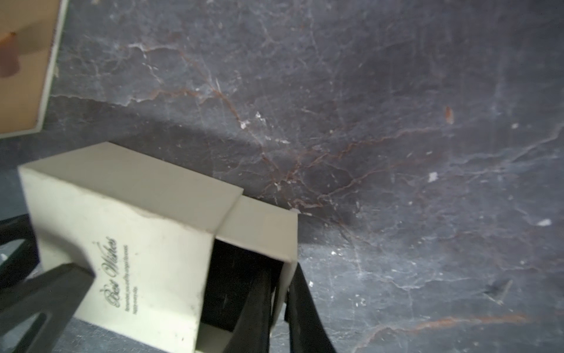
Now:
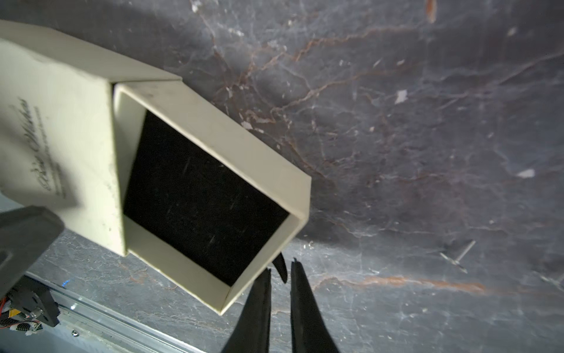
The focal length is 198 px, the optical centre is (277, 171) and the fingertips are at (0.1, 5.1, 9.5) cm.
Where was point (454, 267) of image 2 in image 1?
[497, 303]
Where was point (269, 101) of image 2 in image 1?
[316, 190]
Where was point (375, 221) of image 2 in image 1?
[421, 275]
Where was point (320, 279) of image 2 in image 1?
[374, 331]
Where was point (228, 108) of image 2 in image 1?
[277, 199]
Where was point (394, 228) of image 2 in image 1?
[439, 278]
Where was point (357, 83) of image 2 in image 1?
[394, 170]
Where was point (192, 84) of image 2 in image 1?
[242, 184]
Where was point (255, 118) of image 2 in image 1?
[303, 205]
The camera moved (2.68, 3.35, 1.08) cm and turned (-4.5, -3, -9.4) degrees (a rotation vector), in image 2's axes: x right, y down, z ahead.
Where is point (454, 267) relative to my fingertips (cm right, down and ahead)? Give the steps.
In image 1: (497, 303)
Lens distortion: small
Corrected for the turn = (497, 303) rotated by (4.5, 3, 9.4) degrees = (484, 323)
Disparity in y = 323 − 267 = 56 px
Pixels from centre = 323 − 171 = 152 px
Depth = (focal length × move down − pixels from centre × move ahead) / disparity = (198 × 3.35 − 152 × 1.08) / 56 = (663.3 − 164.16) / 56 = 499.14 / 56 = 8.9 cm
Right of the camera ≈ 8.0 cm
Down from the camera ≈ 4.0 cm
Offset = (right, down, depth) − fingertips = (8.0, 4.0, 8.9) − (0.1, 5.1, 9.5) = (7.9, -1.1, -0.6) cm
Between the fingers? no
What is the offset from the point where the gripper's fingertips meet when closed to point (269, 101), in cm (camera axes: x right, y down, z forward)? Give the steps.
In image 1: (316, 190)
Lens distortion: small
Corrected for the turn = (316, 190) rotated by (4.5, 3, 9.4) degrees = (324, 182)
Disparity in y = 182 − 101 = 81 px
Pixels from centre = 182 − 171 = 11 px
Depth = (focal length × move down − pixels from centre × move ahead) / disparity = (198 × 3.35 − 11 × 1.08) / 81 = (663.3 − 11.88) / 81 = 651.42 / 81 = 8.0 cm
Right of the camera ≈ -0.3 cm
Down from the camera ≈ -2.6 cm
Offset = (right, down, depth) − fingertips = (-0.3, -2.6, 8.0) − (0.1, 5.1, 9.5) = (-0.4, -7.7, -1.5) cm
Between the fingers? no
